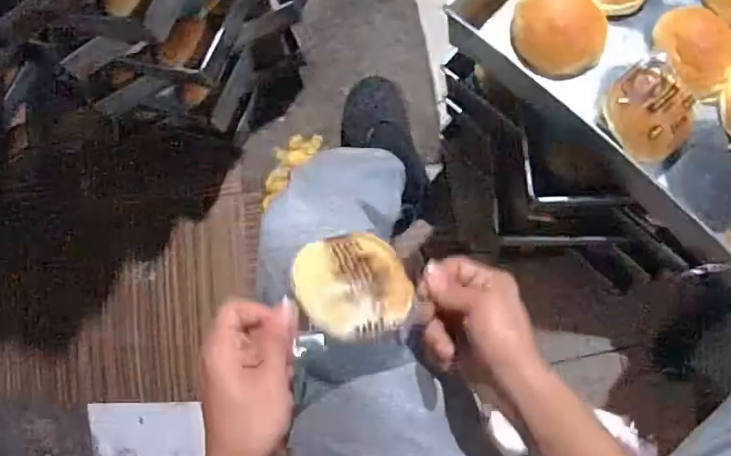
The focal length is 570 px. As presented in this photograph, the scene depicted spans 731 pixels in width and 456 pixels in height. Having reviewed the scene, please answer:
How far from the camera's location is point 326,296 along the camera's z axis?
441 mm

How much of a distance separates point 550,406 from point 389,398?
5.75 inches

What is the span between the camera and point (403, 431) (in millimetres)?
486

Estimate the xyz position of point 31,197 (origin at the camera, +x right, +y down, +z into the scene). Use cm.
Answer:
(-75.5, -6.0, 111.4)

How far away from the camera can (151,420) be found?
1.011m

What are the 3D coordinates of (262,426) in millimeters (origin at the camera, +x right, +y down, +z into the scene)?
(-71, 138, 369)

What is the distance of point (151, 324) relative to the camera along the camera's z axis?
1.054 meters

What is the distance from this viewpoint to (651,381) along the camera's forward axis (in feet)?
2.941

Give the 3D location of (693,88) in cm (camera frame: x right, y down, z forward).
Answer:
(34.9, -14.4, 51.2)

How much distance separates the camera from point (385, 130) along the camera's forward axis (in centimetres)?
103.9

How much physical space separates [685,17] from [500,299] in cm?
38.1

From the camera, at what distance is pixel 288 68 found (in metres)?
1.088

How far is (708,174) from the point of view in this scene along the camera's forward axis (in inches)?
20.57

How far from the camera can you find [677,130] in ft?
1.593

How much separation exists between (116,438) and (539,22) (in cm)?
104.0
